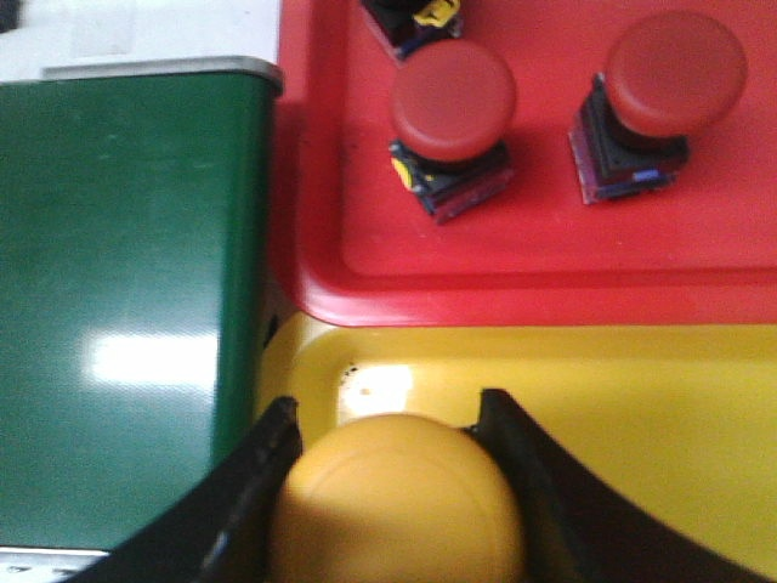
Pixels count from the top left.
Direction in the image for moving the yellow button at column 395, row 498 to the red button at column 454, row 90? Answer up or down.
Up
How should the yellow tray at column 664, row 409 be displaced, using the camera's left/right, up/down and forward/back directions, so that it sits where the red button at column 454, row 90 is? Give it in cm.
Left: 8.5 cm, up: 10.4 cm, back: 5.2 cm
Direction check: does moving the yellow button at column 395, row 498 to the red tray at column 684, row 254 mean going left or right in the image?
Right
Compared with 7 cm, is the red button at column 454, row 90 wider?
No
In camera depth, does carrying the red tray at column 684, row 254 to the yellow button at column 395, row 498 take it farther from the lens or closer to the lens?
Closer
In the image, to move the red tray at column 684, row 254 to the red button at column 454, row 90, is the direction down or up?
Up
